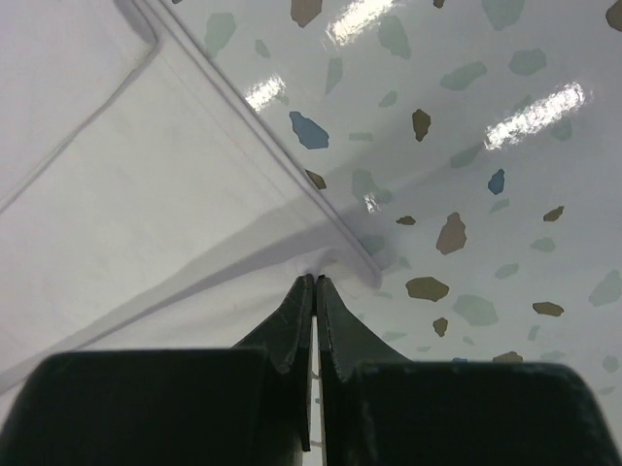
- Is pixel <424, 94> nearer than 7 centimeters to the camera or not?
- No.
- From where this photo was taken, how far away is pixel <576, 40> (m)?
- 0.130 meters.
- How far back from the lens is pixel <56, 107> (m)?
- 0.203 meters.
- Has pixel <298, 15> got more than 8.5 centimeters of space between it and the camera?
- Yes.
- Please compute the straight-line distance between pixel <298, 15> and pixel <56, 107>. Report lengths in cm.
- 14.5 centimeters.
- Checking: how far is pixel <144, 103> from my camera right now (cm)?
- 18.8 centimeters.
